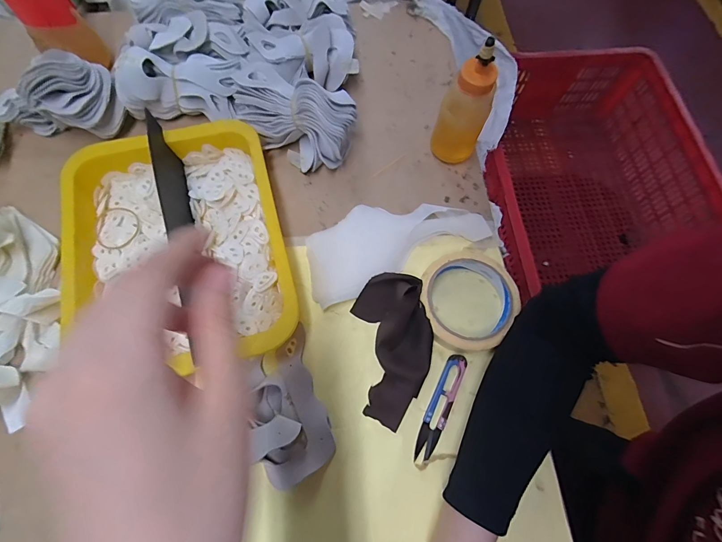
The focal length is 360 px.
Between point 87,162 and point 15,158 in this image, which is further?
point 15,158

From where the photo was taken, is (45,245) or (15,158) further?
(15,158)

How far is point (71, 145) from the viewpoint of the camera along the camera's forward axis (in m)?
0.415

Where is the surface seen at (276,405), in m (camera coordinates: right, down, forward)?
(-0.078, 0.124, 0.332)

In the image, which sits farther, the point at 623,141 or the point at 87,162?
the point at 623,141

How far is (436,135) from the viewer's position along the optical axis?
0.403 metres

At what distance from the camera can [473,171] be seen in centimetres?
42.3

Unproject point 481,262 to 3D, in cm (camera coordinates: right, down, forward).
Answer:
(12.1, -0.8, 36.4)

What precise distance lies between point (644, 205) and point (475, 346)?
0.767 metres

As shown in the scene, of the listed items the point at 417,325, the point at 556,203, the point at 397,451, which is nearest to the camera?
the point at 397,451

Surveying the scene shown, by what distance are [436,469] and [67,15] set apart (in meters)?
0.607

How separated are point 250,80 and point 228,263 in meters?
0.195

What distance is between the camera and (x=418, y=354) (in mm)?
340

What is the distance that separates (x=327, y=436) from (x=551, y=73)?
0.920 meters

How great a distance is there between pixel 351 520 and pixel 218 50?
0.512 m

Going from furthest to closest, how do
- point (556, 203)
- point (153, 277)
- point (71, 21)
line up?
point (556, 203), point (71, 21), point (153, 277)

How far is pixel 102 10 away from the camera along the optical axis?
505mm

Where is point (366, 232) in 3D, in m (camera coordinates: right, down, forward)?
(0.006, -0.040, 0.381)

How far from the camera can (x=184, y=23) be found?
0.425 metres

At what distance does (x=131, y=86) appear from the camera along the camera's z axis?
379mm

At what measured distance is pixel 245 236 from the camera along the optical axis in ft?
1.187

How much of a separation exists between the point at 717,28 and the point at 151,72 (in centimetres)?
249.6

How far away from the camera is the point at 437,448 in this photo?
324mm
